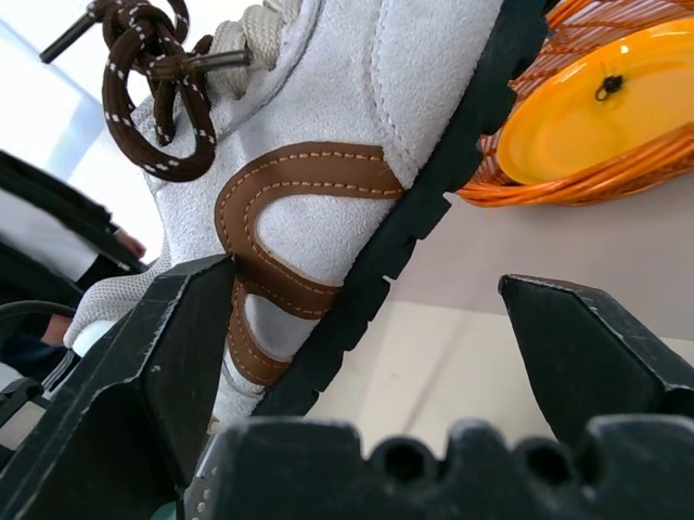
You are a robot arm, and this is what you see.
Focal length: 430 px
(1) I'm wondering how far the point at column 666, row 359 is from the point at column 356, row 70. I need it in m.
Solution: approx 0.081 m
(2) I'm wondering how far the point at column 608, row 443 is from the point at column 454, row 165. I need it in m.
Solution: approx 0.068 m
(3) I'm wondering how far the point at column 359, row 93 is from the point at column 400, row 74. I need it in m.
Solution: approx 0.010 m
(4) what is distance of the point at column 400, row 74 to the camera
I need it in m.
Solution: The point at column 400, row 74 sits about 0.094 m away.
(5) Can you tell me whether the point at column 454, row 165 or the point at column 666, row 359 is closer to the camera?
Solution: the point at column 666, row 359
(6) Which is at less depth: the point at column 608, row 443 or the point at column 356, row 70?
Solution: It's the point at column 608, row 443.
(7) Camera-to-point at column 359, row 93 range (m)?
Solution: 0.098 m, roughly.
